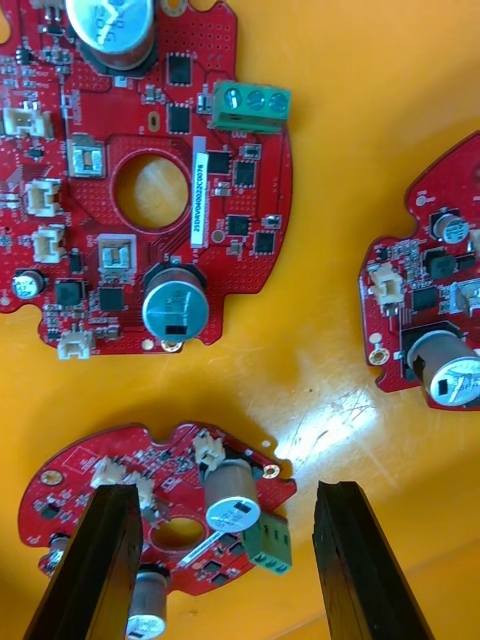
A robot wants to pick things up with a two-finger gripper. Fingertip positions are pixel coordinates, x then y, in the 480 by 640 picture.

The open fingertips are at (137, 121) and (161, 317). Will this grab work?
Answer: No

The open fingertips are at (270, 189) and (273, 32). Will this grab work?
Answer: Yes

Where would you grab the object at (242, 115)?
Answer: [[240, 181], [247, 41]]

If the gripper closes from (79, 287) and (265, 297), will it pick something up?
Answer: Yes

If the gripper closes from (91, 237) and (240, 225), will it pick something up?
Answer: No

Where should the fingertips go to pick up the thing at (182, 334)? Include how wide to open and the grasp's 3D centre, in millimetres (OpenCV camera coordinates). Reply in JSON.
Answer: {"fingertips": [[105, 305], [244, 288]], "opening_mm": 38, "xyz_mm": [-15, -4, 106]}

